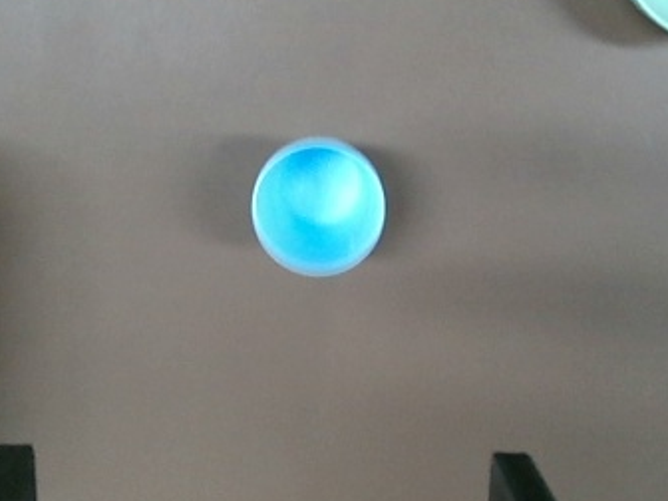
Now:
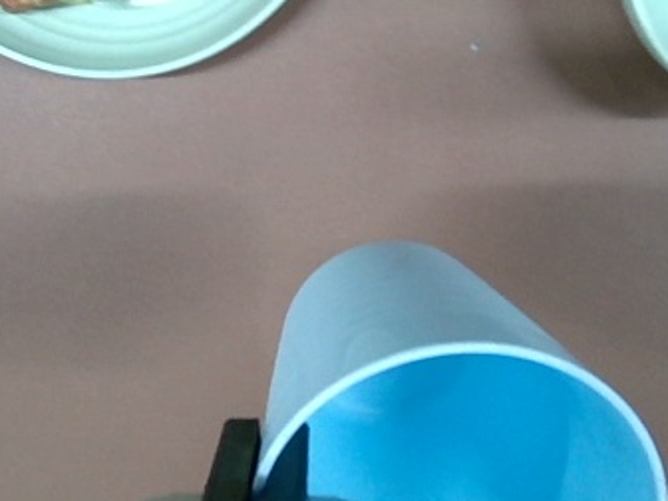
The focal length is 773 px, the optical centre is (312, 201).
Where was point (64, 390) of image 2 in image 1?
[206, 196]
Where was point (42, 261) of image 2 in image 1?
[205, 102]
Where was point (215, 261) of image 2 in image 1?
[323, 113]
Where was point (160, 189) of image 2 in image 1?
[292, 60]
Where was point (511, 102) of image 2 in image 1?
[534, 24]
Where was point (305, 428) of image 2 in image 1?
moved
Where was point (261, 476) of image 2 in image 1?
on the gripper
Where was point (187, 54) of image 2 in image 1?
out of view
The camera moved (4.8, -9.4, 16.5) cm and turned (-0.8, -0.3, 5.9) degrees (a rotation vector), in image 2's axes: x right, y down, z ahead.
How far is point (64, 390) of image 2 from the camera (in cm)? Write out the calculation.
In image 1: (206, 196)
Lens distortion: small
With the camera's turn undone = (206, 196) rotated by (0.8, 0.3, -5.9) degrees = (210, 196)
Parallax in y = 196 - 390 = -194 px
Pixels from centre = 196 - 201 = -5 px
Depth = (focal length * move down - pixels from centre * move ahead) / parallax = (773 * (-9.4) - (-5) * 16.5) / (-194) = (-7266.2 - (-82.5)) / (-194) = -7183.7 / (-194) = 37.0 cm
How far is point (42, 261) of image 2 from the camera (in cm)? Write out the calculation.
In image 1: (205, 102)
Lens distortion: small
With the camera's turn undone = (205, 102) rotated by (0.8, 0.3, -5.9) degrees = (199, 102)
Parallax in y = 102 - 261 = -159 px
Pixels from centre = 102 - 201 = -99 px
Depth = (focal length * move down - pixels from centre * move ahead) / parallax = (773 * (-9.4) - (-99) * 16.5) / (-159) = (-7266.2 - (-1633.5)) / (-159) = -5632.7 / (-159) = 35.4 cm
